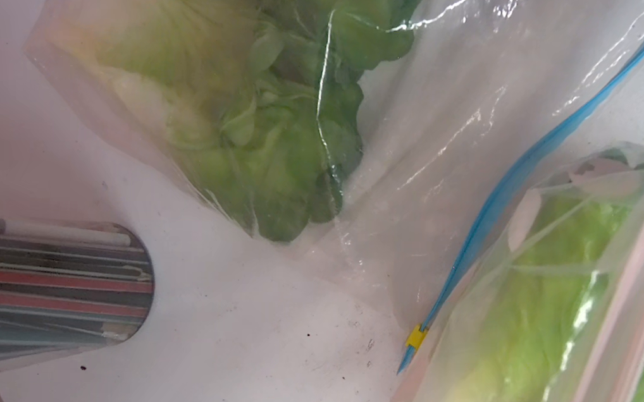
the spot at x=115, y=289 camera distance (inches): 12.5
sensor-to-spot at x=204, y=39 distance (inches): 9.1
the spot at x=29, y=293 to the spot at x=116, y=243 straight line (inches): 2.5
